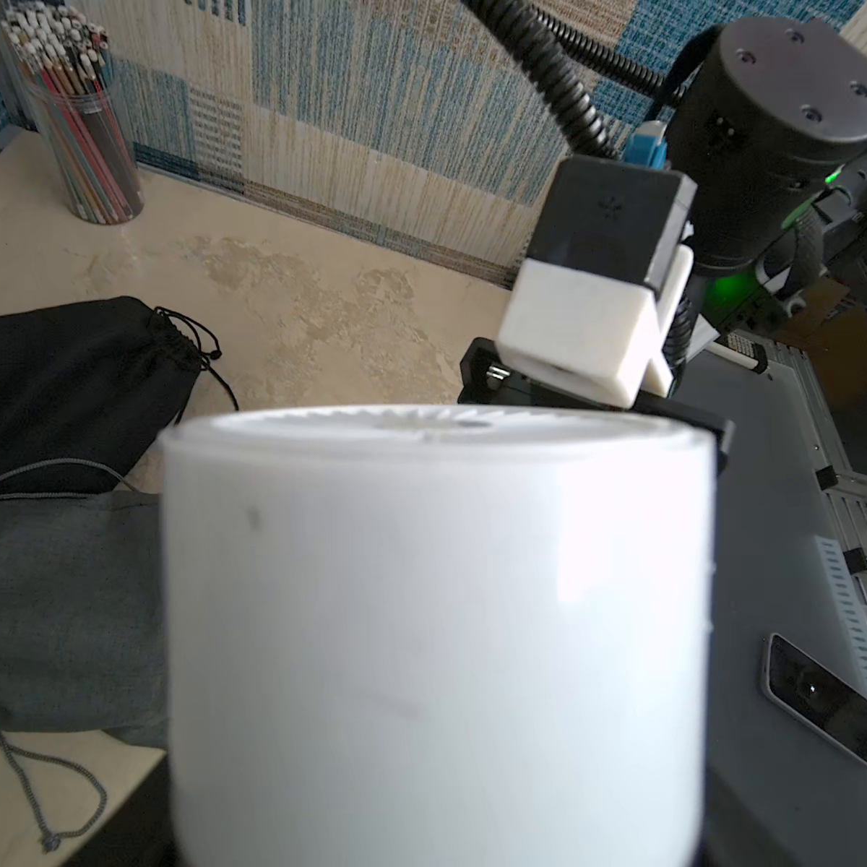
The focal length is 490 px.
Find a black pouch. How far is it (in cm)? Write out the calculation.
Pixel: (66, 381)
Opposite edges: (22, 312), (45, 459)
Apparent span = sqrt((45 - 22)^2 + (459 - 312)^2) = 149 px
Actual span: about 12.2 cm
Distance from the camera = focal length * actual span / apparent span = 490 * 12.2 / 149 = 40.1 cm
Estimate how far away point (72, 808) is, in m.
0.35
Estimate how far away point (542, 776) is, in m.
0.05
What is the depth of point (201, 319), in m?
0.57
